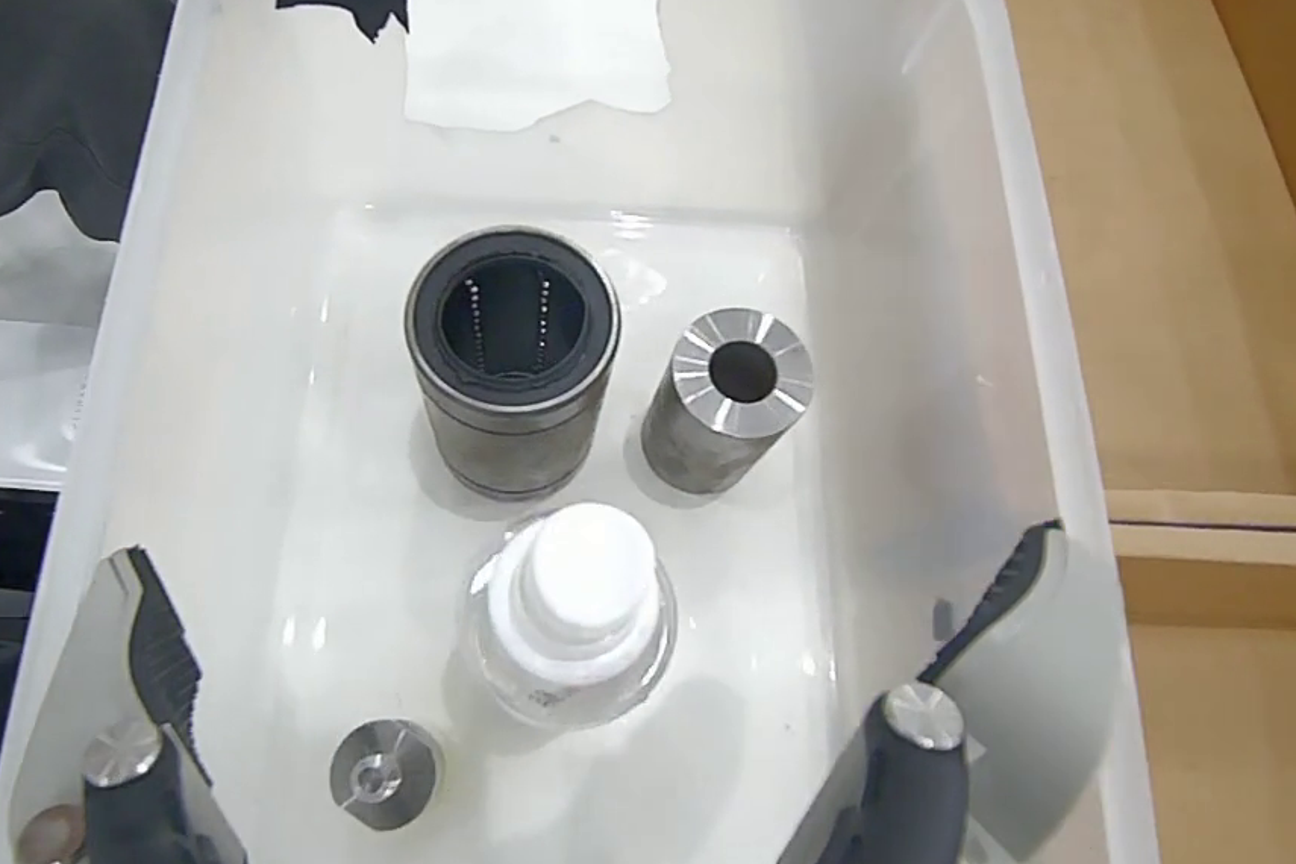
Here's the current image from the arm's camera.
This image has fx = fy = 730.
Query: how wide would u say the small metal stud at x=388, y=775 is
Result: 2.5 centimeters
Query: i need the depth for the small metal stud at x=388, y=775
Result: 16.0 centimeters
